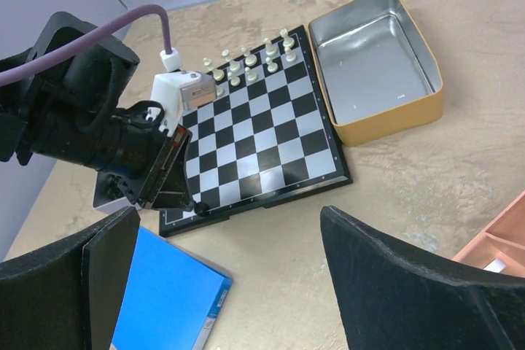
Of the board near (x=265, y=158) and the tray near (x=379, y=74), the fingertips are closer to the board.
